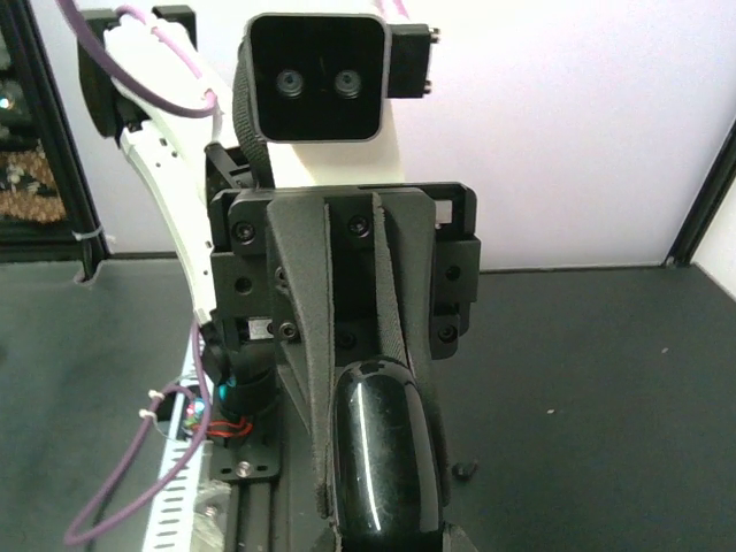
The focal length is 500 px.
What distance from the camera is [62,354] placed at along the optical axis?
61.7cm

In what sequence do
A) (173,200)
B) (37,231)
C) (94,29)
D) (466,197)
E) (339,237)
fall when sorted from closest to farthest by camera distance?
1. (339,237)
2. (466,197)
3. (94,29)
4. (173,200)
5. (37,231)

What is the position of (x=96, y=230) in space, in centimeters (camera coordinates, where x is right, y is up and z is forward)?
(-40.1, 6.7, 74.3)

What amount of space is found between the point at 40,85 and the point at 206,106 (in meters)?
0.403

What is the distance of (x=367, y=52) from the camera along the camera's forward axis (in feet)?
0.491

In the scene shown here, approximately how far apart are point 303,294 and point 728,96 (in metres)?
0.869

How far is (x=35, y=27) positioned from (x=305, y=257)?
64.0 cm

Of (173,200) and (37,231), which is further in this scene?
(37,231)

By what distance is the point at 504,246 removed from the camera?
85.7 cm

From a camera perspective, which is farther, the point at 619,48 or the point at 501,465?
the point at 619,48

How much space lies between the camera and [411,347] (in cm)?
13.8

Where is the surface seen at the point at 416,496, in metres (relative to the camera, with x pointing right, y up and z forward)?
(0.010, -0.045, 0.100)

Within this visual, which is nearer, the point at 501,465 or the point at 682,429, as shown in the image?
the point at 501,465

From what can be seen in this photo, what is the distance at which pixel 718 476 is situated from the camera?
1.730 ft

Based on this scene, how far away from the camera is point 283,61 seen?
5.81 inches

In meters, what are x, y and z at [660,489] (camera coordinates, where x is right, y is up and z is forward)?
(0.309, -0.225, 0.512)

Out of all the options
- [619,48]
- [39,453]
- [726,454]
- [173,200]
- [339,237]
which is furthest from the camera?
[619,48]

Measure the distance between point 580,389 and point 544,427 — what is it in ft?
0.280

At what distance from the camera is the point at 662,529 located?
0.478 m

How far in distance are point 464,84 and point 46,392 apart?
25.62 inches

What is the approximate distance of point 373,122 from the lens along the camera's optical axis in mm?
165

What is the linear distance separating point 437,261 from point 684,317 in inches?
28.39

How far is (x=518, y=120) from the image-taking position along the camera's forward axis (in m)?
0.729
